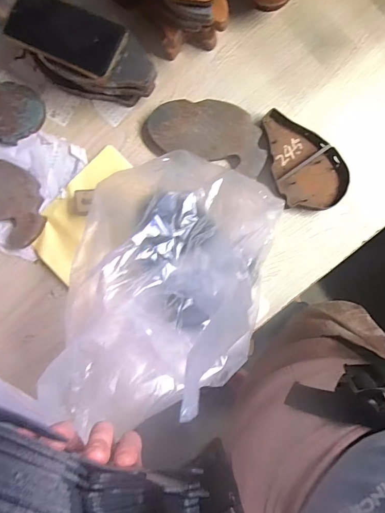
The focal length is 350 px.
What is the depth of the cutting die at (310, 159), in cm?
51.5
